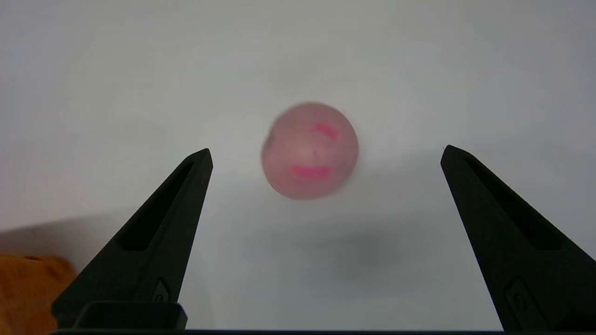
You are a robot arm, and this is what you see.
The segment joining the surface at (468,137) and the surface at (241,30) has a length of 19.8 centimetres.
The surface at (460,124) sits 22.9 centimetres from the camera.
Depth comparison of the surface at (59,163) and the surface at (570,191): the farther is the surface at (59,163).
The distance between the lens and the surface at (241,30) is 24.4 centimetres.
The actual distance between the surface at (570,191) and the surface at (306,257) is close to 20.3 centimetres.
